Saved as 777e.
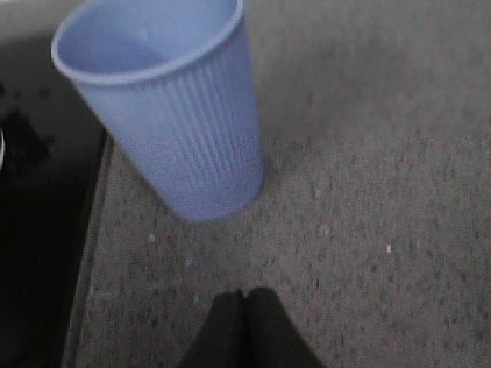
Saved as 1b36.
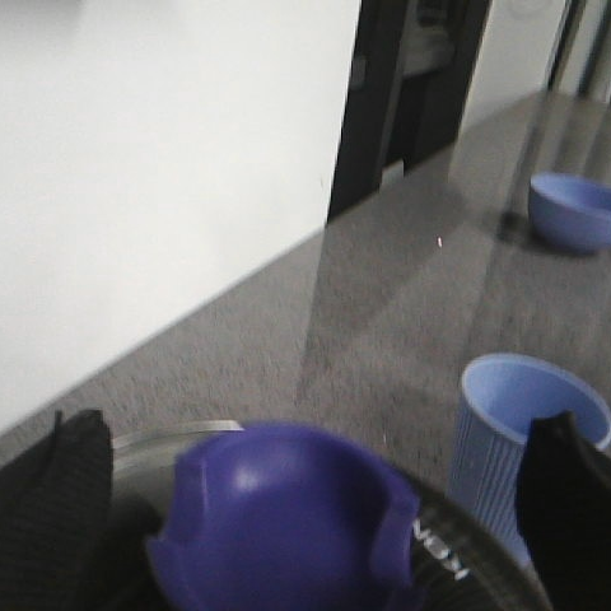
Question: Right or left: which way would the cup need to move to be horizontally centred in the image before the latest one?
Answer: right

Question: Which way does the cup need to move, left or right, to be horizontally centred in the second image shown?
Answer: left

